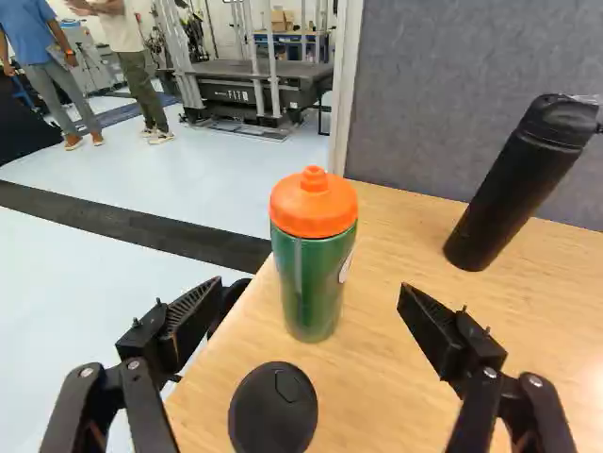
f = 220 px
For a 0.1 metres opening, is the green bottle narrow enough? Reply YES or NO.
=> YES
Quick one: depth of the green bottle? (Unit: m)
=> 0.154 metres
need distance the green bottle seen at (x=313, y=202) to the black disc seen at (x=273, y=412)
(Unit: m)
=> 0.219 metres
